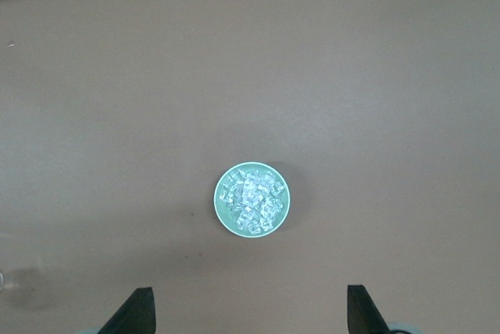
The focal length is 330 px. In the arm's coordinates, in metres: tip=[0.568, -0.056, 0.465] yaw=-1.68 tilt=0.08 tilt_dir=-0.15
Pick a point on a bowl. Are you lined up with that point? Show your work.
Bowl: pixel (224, 214)
Where the gripper would land: (263, 197)
Error right in the image ~ -0.071 m
Error up in the image ~ -0.029 m
Image right, in the arm's axes = (cos(yaw), sin(yaw)) = (cos(-1.68), sin(-1.68)) = (-0.109, -0.994)
Image up, in the arm's axes = (-sin(yaw), cos(yaw)) = (0.994, -0.109)
Move = error right * image right + error up * image up = -0.071 * (-0.109, -0.994) + (-0.029) * (0.994, -0.109) = (-0.021, 0.074) m
New position = tip + move = (0.568, -0.056) + (-0.021, 0.074) = (0.547, 0.018) m
Length of the move = sqrt((-0.021)**2 + 0.074**2) = 0.077 m
Lined up (within 0.02 m)? 0.077 >= 0.02, so no
